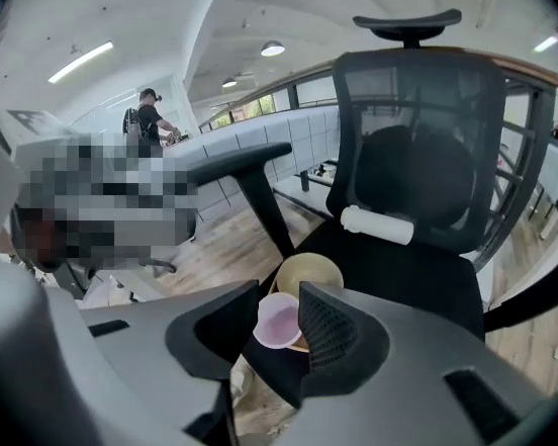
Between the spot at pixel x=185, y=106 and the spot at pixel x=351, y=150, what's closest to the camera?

The spot at pixel x=351, y=150, by the look of it.

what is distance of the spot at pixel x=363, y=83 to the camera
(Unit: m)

Close to 0.317 metres.

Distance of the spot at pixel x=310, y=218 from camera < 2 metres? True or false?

true

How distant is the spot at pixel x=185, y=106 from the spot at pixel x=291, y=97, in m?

3.490 metres or so.

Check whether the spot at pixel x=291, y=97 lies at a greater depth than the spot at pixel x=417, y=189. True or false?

true

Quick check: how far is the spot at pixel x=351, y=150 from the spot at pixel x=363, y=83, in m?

About 0.218 metres apart.

